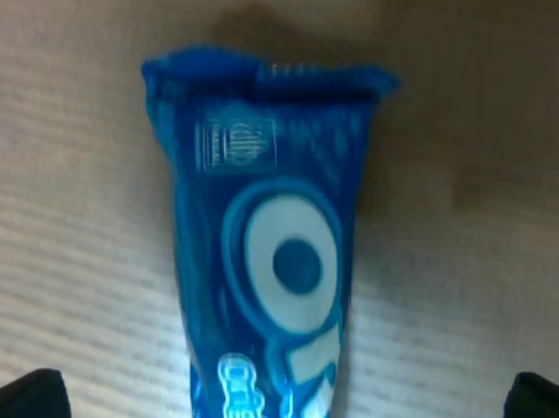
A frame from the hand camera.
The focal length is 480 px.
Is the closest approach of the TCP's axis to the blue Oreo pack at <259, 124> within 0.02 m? No.
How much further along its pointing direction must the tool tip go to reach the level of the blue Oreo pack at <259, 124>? About 0.025 m.
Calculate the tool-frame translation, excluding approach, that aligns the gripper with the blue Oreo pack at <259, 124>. 0.004 m left, 0.049 m up.
